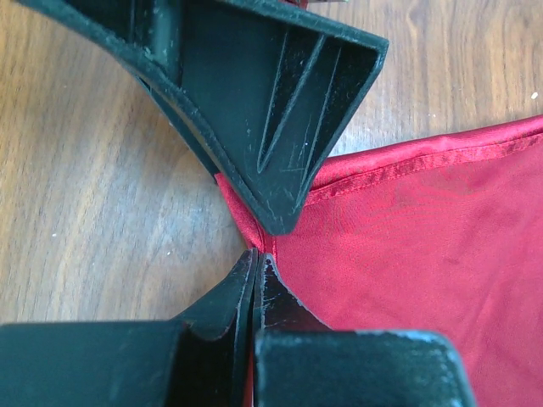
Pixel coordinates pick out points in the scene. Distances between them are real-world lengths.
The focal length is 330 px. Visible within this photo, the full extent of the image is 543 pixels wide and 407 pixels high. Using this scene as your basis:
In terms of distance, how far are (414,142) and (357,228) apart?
6.1cm

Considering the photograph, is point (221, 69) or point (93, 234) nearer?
point (221, 69)

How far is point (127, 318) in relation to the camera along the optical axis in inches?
6.70

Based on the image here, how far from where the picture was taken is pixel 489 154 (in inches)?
8.04

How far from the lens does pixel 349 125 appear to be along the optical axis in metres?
0.199

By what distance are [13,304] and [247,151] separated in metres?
0.149

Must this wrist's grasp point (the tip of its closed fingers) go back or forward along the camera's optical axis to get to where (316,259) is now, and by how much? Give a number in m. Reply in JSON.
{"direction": "forward", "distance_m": 0.034}

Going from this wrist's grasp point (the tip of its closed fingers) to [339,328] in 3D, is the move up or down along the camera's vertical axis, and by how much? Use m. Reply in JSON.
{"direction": "down", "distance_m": 0.043}

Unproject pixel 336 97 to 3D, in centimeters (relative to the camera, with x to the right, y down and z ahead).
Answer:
(2.0, -3.6, 11.0)

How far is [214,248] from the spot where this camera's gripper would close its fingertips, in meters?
0.041

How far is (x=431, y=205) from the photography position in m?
0.196

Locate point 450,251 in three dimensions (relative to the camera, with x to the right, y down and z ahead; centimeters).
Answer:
(10.4, 2.7, 19.6)

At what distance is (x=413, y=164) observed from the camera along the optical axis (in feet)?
0.639

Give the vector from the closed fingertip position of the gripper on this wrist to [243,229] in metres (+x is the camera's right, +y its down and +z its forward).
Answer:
(-0.009, -0.013, 0.017)

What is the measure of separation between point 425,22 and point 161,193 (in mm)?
200

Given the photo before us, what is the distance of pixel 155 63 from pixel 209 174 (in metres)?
0.112

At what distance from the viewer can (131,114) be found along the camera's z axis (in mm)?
181

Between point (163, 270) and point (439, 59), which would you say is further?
point (439, 59)

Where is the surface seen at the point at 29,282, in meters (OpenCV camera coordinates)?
(-0.125, 0.039, 0.165)

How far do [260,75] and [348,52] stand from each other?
0.097ft

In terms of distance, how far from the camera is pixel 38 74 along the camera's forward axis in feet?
0.574

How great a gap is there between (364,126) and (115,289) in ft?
0.549

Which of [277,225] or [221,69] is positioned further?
[277,225]

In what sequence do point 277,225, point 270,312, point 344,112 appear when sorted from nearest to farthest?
point 270,312 < point 344,112 < point 277,225

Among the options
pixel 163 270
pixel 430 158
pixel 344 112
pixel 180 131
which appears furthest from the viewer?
pixel 430 158

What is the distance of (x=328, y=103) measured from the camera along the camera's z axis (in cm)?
11.3

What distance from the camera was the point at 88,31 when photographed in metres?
0.062
